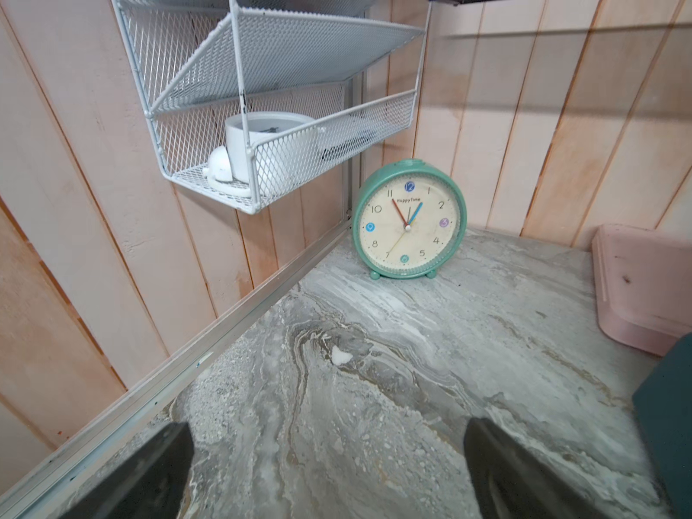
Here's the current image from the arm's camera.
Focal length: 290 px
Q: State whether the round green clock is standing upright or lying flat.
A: standing upright
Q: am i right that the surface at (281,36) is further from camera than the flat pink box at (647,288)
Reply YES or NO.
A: NO.
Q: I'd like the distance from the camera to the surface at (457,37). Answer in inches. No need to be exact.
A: Around 16 inches.
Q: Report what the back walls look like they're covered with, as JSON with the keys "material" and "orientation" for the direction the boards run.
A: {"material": "wood panelling", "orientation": "roughly vertical"}
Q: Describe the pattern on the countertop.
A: grey marble-like swirls and veins
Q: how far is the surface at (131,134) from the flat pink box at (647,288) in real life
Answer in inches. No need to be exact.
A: Around 19 inches.
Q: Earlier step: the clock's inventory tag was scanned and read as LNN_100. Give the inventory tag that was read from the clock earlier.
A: LNN_100
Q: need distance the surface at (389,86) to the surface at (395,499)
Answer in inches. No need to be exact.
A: Around 20 inches.
